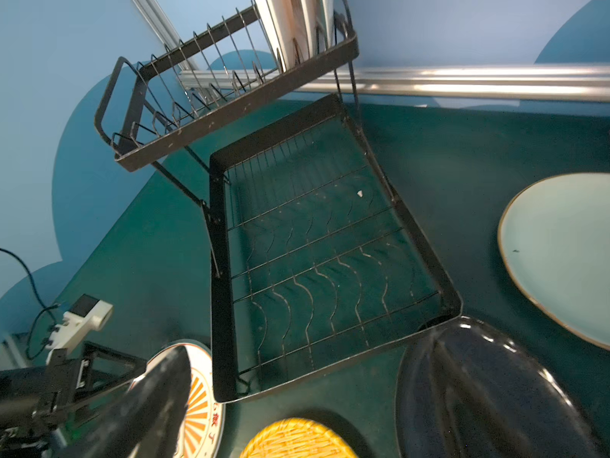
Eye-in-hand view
The left/right displacement of the pale flower-painted plate @ (584, 226) relative to the tool tip is 33.7 cm to the right.
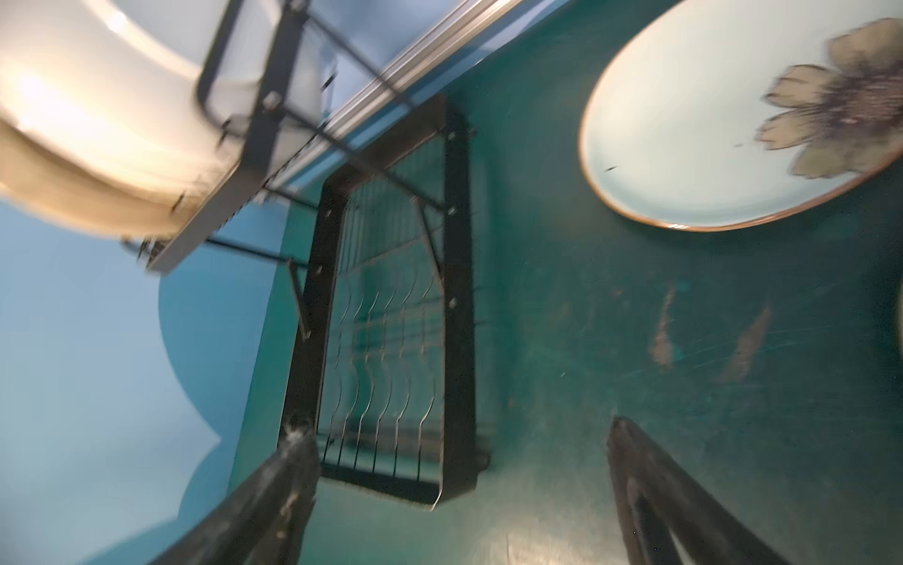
The left/right displacement of the pale green flower plate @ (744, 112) relative to the tool tip is 21.8 cm to the right.
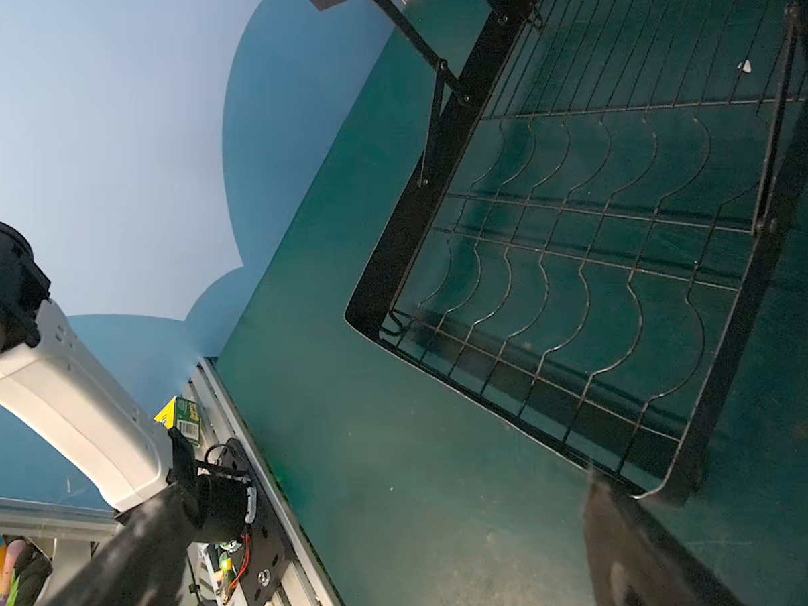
The left/right displacement of the black dish rack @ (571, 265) relative to the tool tip is 16.6 cm to the right.
